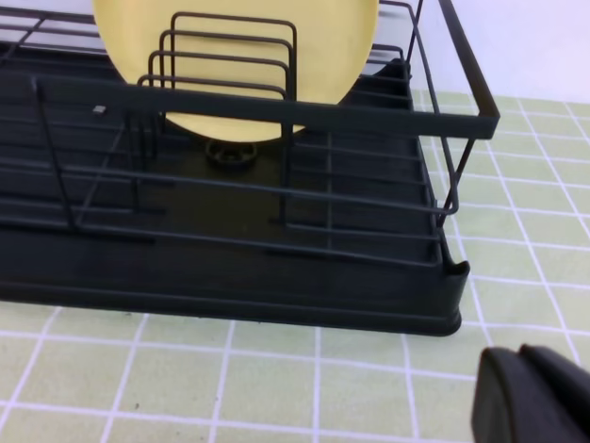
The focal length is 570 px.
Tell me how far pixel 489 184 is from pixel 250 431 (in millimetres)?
301

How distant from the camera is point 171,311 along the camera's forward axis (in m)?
0.33

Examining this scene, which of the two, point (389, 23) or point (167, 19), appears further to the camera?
point (389, 23)

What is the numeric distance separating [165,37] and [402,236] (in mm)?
221

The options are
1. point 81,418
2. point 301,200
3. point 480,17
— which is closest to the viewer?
point 81,418

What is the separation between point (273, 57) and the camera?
431mm

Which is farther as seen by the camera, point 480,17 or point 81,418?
point 480,17

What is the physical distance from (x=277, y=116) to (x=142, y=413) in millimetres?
163

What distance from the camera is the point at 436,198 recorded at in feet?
1.46

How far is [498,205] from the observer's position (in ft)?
1.50

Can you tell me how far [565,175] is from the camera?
19.80 inches

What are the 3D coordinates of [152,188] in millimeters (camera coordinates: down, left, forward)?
(-23, 100, 401)

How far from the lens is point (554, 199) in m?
0.47

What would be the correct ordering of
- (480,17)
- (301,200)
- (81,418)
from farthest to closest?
(480,17) > (301,200) > (81,418)

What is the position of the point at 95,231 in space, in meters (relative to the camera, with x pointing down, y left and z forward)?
(0.006, 0.126, 0.363)

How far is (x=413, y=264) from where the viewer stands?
36.5 cm

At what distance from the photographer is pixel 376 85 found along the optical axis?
0.55 metres

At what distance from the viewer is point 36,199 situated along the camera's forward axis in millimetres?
382

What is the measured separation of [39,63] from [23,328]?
297 millimetres

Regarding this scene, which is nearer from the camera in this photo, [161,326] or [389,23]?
[161,326]

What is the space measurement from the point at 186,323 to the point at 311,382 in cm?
8.0

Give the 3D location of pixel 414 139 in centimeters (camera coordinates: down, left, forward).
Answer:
(-6.8, -10.0, 48.6)

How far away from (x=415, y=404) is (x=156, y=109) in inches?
7.99
